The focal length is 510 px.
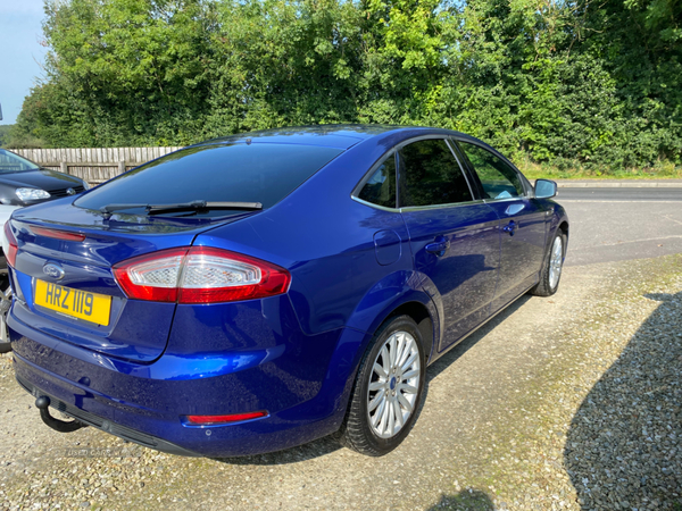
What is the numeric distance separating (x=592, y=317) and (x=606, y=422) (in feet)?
6.38

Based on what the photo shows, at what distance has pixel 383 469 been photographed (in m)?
2.51

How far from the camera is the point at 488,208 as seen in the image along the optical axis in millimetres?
3453

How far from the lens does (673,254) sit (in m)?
6.93

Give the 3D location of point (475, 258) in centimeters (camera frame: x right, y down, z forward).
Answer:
(86, 2, 322)

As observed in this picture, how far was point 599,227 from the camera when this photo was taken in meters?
9.02

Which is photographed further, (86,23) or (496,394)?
(86,23)

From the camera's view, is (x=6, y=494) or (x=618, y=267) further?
(x=618, y=267)

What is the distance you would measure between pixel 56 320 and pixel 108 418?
497 mm

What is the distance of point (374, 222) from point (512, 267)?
1877mm

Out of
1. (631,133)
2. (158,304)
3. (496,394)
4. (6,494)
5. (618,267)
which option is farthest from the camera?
(631,133)

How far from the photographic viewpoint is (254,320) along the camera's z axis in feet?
6.12

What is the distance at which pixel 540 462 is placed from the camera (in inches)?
100.0

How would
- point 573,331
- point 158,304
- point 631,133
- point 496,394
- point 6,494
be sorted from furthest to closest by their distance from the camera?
1. point 631,133
2. point 573,331
3. point 496,394
4. point 6,494
5. point 158,304

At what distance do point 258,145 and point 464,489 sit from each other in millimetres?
2075

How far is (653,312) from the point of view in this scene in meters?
4.68

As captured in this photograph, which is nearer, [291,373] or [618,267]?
[291,373]

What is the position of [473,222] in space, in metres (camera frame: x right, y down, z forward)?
(0.83, -0.21, 3.19)

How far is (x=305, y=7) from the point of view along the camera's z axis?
19.3 metres

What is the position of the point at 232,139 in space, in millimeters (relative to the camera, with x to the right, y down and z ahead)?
(-682, -732, 3184)

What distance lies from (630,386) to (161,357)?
295cm

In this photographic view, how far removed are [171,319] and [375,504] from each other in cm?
124

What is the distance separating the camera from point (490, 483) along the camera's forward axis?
2387 mm
